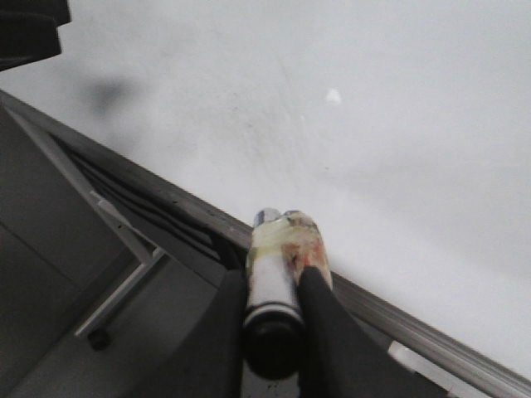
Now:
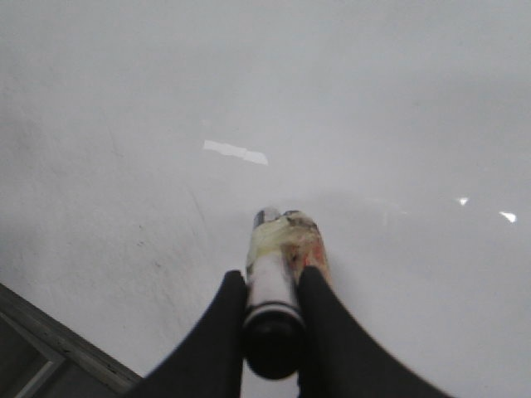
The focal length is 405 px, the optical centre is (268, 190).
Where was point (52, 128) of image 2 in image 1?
[161, 16]
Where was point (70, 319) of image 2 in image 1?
[177, 178]
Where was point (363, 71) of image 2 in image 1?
out of view
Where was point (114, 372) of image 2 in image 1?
[213, 215]
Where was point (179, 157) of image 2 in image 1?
[269, 28]
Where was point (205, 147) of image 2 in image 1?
[292, 15]
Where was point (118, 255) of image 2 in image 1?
[216, 121]
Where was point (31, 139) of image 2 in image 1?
[144, 28]
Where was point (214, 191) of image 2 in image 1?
[298, 54]
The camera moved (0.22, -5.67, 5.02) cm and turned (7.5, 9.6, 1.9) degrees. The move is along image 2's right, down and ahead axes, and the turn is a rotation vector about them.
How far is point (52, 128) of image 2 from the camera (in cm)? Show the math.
Same point in image 1: (161, 16)
Lens distortion: small
Corrected for the turn = (161, 16) rotated by (-7.5, -9.6, -1.9) degrees = (86, 72)
Disparity in y = 72 − 128 = -56 px
Pixels from centre = 72 − 190 = -118 px
Depth = (focal length × move down − pixels from centre × move ahead) ÷ disparity = (405 × (-5.67) − (-118) × 5.02) ÷ (-56) = (-2296.35 − (-592.36)) ÷ (-56) = -1703.99 ÷ (-56) = 30.4 cm
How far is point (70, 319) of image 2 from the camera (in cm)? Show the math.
Same point in image 1: (177, 178)
Lens distortion: small
Corrected for the turn = (177, 178) rotated by (-7.5, -9.6, -1.9) degrees = (102, 236)
Disparity in y = 236 − 319 = -83 px
Pixels from centre = 236 − 190 = 46 px
Depth = (focal length × move down − pixels from centre × move ahead) ÷ disparity = (405 × (-5.67) − 46 × 5.02) ÷ (-83) = (-2296.35 − 230.92) ÷ (-83) = -2527.27 ÷ (-83) = 30.4 cm
